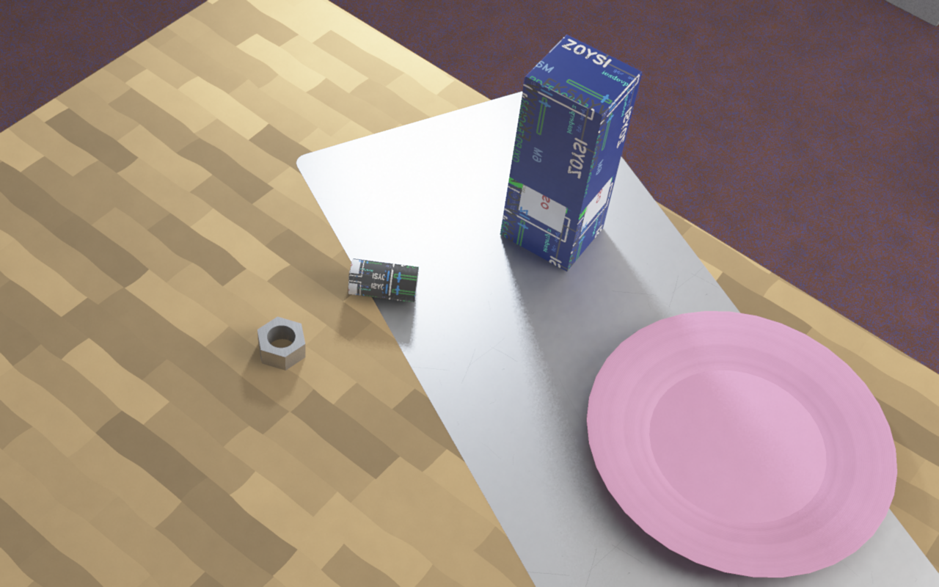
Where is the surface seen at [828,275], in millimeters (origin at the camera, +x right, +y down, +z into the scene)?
(663, -33, 2461)

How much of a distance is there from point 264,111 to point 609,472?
0.53 metres

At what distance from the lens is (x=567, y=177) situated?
3.847ft

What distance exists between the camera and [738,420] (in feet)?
3.82

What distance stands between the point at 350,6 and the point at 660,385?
1823 millimetres

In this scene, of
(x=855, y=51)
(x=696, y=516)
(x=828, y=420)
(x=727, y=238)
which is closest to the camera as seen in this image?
(x=696, y=516)

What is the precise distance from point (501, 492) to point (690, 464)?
6.51 inches

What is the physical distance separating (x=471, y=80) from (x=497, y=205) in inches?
56.84

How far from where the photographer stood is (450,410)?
1.15 m

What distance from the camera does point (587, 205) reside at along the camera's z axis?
3.947 ft

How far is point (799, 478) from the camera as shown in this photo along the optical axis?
1133 millimetres

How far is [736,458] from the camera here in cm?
114.1

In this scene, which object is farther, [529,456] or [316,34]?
[316,34]

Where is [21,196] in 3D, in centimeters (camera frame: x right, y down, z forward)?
(-42.3, -9.2, 125.9)

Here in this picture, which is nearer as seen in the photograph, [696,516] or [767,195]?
[696,516]

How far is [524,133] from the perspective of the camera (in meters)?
1.17

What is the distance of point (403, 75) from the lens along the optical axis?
1409 millimetres
